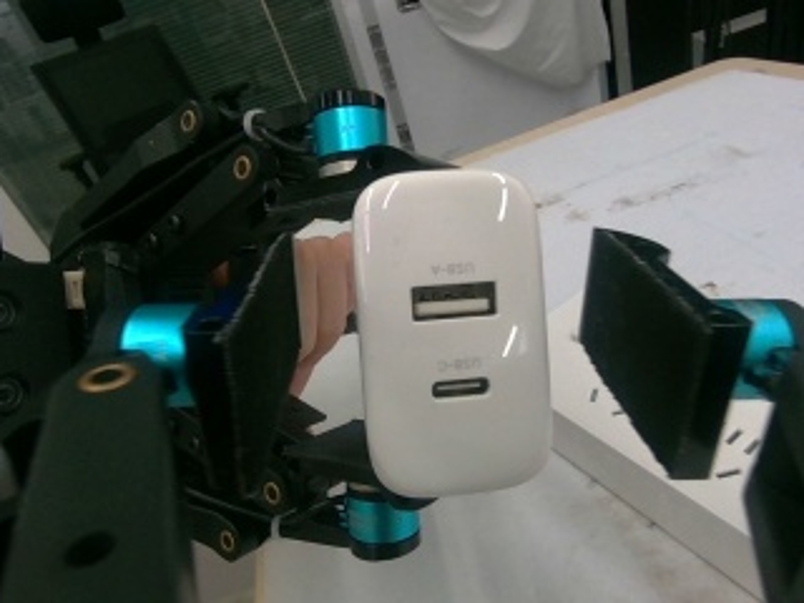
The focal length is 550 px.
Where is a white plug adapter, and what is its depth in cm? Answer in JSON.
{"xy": [448, 282], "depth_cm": 8.7}
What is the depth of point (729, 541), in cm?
16.8
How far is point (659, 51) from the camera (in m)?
1.63
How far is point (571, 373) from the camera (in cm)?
23.4
